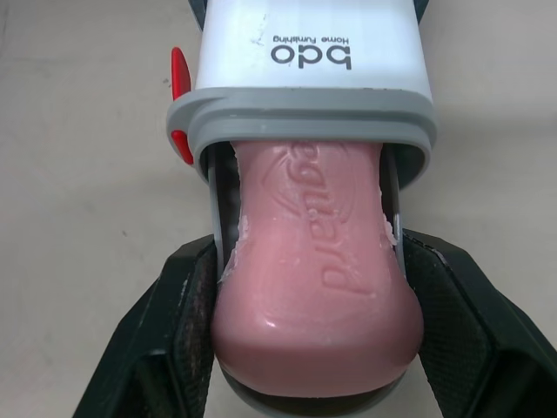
**Can you estimate how wide the pink soap bar actually is? I need it in cm.**
3.9 centimeters

**How long is the pink soap bar please? I need it in cm.**
5.5 centimeters

**Depth of the pink soap bar from the viewer? I need it in cm.**
6.8 centimeters

